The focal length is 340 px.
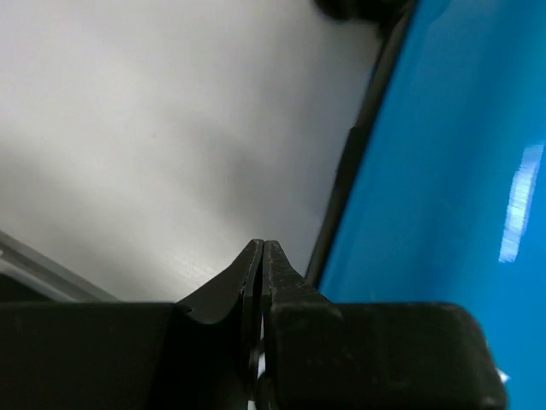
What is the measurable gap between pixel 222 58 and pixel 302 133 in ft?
0.336

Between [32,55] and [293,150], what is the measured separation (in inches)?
9.20

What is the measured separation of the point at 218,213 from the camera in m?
0.329

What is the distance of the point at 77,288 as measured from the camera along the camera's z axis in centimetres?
30.9

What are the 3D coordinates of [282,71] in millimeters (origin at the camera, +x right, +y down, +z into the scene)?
(9, -127, 319)

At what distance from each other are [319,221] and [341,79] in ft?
0.478

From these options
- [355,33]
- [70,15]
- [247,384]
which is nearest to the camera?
[247,384]

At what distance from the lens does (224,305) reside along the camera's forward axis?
7.6cm

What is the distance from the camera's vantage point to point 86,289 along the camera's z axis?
311 mm

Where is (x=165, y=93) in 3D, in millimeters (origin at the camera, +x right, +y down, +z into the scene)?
(-96, -99, 298)

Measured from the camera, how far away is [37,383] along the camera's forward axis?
0.029 meters

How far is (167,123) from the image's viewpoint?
0.994 feet

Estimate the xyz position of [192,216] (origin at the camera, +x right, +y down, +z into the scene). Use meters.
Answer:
(-0.077, 0.011, 0.323)

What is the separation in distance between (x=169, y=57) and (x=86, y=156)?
4.44 inches

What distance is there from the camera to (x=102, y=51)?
0.281 meters

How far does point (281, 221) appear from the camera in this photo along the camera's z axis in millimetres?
346

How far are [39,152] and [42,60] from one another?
7.5 centimetres

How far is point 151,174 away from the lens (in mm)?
307

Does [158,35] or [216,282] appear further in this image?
[158,35]

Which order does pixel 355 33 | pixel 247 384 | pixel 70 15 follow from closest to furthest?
pixel 247 384
pixel 70 15
pixel 355 33

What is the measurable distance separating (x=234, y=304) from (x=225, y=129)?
0.259 m

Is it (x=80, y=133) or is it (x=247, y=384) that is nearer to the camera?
(x=247, y=384)

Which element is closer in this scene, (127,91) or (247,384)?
(247,384)
